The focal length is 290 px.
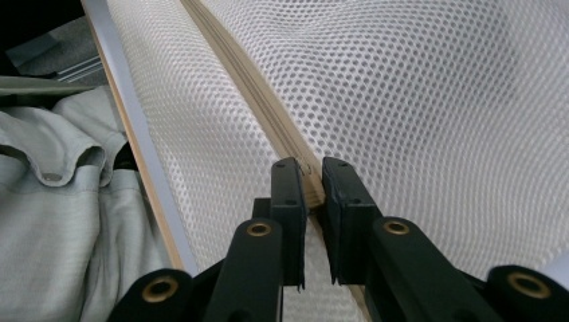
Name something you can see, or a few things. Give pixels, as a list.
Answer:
- zipper (309, 181)

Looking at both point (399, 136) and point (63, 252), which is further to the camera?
point (63, 252)

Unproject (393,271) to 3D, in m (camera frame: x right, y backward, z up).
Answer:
(0.022, -0.058, -0.022)

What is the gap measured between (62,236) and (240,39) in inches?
8.55

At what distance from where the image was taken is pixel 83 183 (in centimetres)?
26.0

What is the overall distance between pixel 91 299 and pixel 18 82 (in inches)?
11.95

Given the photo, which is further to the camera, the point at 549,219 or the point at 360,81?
the point at 549,219

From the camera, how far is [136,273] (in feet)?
0.871

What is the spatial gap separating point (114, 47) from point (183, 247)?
0.242 meters

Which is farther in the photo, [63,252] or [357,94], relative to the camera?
[63,252]

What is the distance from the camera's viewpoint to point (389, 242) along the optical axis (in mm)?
65

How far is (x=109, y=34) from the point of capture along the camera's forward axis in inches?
12.83

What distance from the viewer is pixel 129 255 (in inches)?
10.60

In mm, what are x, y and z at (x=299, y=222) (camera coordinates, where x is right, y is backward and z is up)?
(4, -77, -16)

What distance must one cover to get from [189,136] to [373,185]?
0.112 metres

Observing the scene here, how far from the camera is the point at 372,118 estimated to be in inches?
6.28

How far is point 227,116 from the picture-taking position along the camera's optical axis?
0.492 feet

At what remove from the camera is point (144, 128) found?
26.2 cm
